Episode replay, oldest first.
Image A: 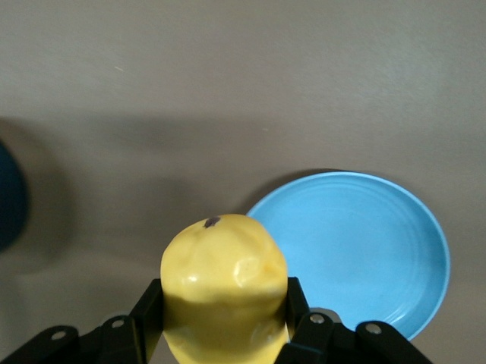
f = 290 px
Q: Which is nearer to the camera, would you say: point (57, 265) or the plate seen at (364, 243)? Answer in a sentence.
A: Of point (57, 265) and the plate seen at (364, 243), the shallower in depth is the plate seen at (364, 243).
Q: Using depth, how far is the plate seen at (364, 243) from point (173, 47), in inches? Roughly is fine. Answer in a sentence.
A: Taking depth into account, the plate seen at (364, 243) and point (173, 47) are 10 in apart.
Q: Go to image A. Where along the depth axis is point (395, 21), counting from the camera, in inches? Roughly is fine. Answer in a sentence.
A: Point (395, 21) sits 9 in from the camera.
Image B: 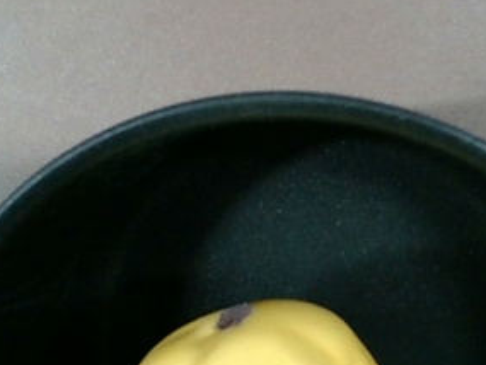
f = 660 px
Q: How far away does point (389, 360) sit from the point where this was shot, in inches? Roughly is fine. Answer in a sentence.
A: Measured from the camera, point (389, 360) is 8 in away.
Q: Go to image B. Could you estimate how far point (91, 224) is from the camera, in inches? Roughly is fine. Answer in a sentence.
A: Point (91, 224) has a depth from the camera of 8 in.
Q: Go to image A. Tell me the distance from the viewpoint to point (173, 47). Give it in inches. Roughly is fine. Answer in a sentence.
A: The photo places point (173, 47) at a depth of 10 in.
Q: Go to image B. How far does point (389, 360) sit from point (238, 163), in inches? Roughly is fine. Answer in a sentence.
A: The distance from point (238, 163) to point (389, 360) is 3 in.
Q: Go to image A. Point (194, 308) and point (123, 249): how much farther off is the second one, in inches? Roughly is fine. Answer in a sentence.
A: The camera's distance to point (123, 249) is greater than its distance to point (194, 308) by 7 in.
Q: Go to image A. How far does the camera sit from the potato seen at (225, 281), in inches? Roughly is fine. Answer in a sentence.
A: Seen from the camera, the potato seen at (225, 281) lies at a depth of 5 in.
